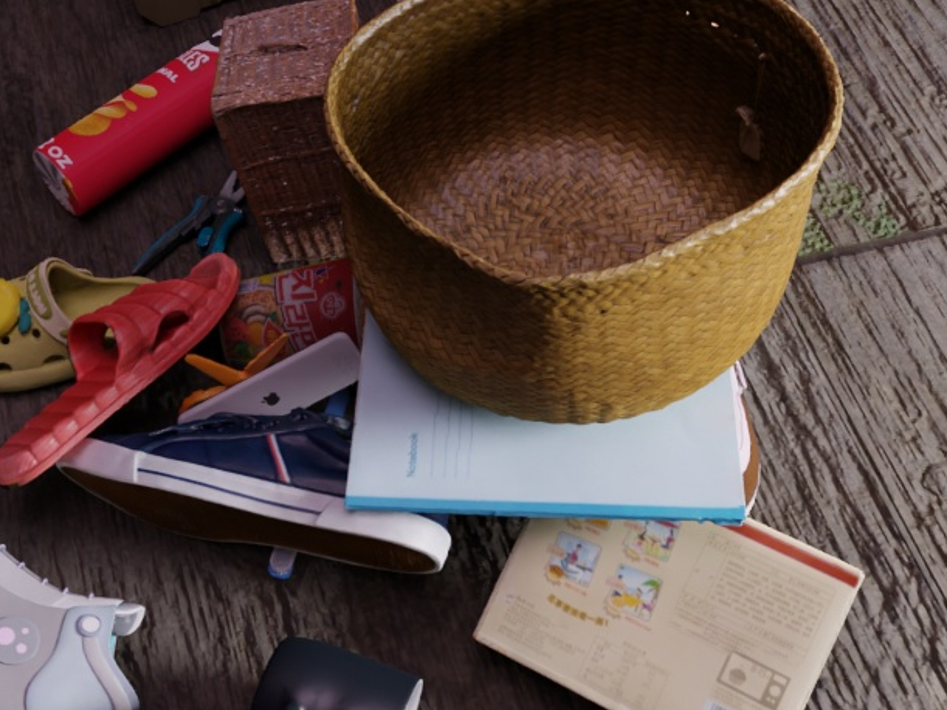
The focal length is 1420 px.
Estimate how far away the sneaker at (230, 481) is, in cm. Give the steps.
Opposite edges: (58, 465), (449, 533)
True size parallel to the image plane ~ 28.3 cm
Size in pixels = sqrt((449 - 58)**2 + (533 - 465)**2) = 397 px
Distance from the camera = focal length * true size / size in pixels = 1420 * 28.3 / 397 = 101.2 cm
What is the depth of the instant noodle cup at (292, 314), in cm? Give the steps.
Opposite edges: (219, 328), (357, 299)
True size parallel to the image plane ~ 10.9 cm
Size in pixels = sqrt((357 - 219)**2 + (328 - 299)**2) = 141 px
Distance from the camera = focal length * true size / size in pixels = 1420 * 10.9 / 141 = 109.8 cm
